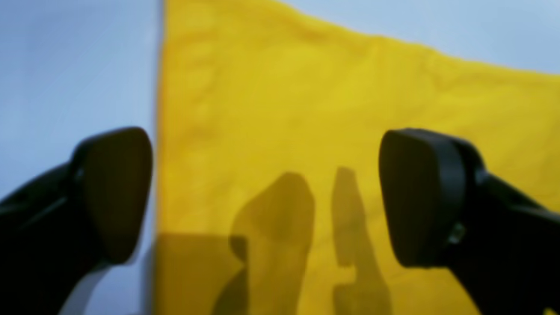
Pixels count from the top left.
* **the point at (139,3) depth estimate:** 0.13 m
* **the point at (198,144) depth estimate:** 0.13 m
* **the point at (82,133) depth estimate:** 0.11 m
